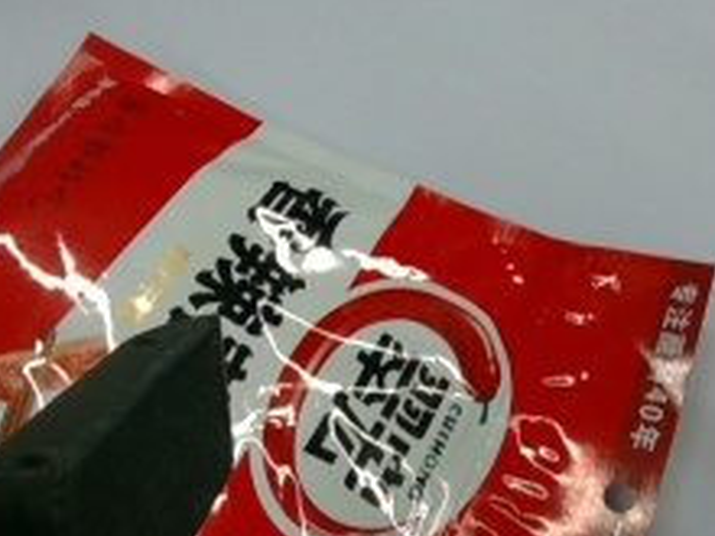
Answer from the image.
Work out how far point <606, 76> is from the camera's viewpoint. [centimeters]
28.0 centimeters
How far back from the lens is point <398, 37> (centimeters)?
29.1 centimeters
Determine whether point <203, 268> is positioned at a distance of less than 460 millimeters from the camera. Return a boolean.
true
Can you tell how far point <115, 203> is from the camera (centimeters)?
21.5 centimeters
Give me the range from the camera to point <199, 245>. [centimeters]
21.1 centimeters
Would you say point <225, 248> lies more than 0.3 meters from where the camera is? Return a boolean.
false
